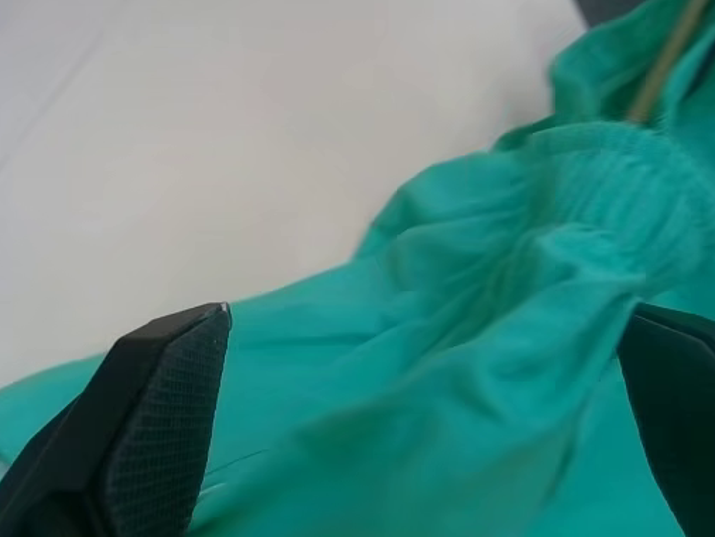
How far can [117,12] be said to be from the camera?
1.496 ft

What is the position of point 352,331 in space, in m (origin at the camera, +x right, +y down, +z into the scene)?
(-0.002, 0.024, 0.210)

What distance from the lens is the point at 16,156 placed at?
324mm

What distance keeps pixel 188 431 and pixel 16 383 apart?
0.539 ft

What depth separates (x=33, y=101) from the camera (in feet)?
1.195

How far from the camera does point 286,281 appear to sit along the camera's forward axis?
0.252 m

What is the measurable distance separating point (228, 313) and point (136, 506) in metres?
0.048

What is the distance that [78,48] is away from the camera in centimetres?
41.3

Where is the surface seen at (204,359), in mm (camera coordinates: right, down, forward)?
(-25, 15, 91)

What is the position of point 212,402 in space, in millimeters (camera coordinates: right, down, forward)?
(-24, 23, 95)

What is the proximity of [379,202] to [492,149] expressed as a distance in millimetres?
86

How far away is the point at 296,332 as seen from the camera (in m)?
0.213

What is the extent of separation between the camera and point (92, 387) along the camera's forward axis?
70mm

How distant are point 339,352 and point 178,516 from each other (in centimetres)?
12.9

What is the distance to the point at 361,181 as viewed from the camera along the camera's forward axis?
0.998 feet

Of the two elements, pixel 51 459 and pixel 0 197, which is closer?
pixel 51 459

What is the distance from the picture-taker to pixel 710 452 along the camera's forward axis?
7.2 cm

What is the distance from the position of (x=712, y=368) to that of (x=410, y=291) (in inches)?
6.12

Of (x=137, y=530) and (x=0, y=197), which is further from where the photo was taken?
(x=0, y=197)
